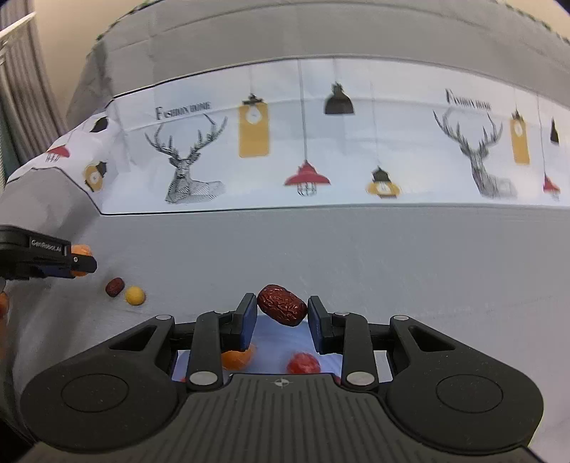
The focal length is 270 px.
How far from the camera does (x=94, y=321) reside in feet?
0.985

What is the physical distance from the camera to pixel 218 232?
41.1 cm

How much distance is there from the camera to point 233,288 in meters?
0.333

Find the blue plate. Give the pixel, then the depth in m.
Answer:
(274, 339), 0.266 m

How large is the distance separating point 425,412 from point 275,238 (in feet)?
1.151

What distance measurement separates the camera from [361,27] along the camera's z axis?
38.5 centimetres

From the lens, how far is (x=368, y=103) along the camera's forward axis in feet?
1.455

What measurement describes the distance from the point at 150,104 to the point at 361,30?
46.7 cm

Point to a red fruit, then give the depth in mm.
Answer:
(302, 362), 228 mm

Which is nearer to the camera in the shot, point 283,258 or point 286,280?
point 286,280

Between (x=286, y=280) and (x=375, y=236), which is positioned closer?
(x=286, y=280)

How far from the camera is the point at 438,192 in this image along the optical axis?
423mm

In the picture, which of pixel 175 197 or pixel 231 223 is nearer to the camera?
pixel 231 223

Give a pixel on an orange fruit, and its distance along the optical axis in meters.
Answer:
[237,357], 0.232 meters

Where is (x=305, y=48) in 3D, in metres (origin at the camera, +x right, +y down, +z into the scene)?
(0.043, -0.368, 0.419)

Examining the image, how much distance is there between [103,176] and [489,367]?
0.641 m

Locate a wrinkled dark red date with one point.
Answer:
[283,305]

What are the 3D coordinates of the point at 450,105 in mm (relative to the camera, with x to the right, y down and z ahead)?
(345, -275, 420)

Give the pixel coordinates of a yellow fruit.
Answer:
(135, 295)

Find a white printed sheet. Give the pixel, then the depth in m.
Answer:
(320,142), 0.475 m

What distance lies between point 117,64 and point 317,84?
46.2 cm

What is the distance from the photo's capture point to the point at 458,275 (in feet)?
0.987

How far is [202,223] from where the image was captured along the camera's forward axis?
0.430 metres
